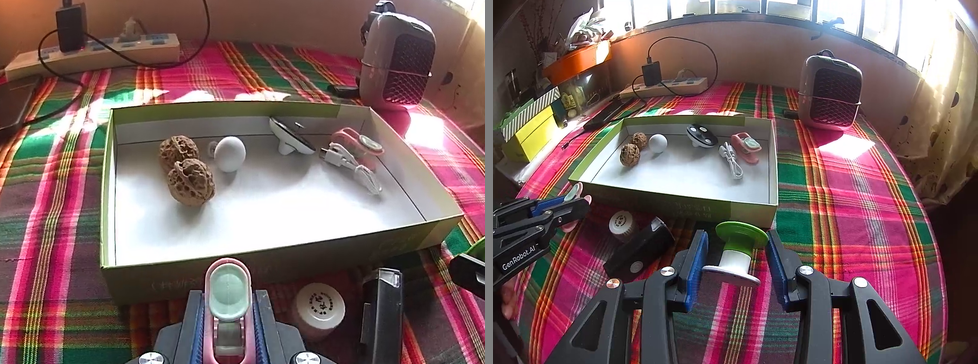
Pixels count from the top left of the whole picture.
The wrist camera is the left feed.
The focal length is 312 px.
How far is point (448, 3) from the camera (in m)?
0.440
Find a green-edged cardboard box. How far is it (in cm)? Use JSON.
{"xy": [277, 256], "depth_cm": 15.0}
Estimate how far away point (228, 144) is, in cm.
21.7
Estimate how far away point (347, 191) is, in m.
0.235
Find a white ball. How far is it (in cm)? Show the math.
Location: (229, 152)
Edge pixels: (229, 136), (229, 172)
Span in pixels = 172 - 136 = 36 px
Real span ≈ 2.6 cm
Distance from the camera = focal length · real span / span in pixels = 312 · 2.6 / 36 = 22.5 cm
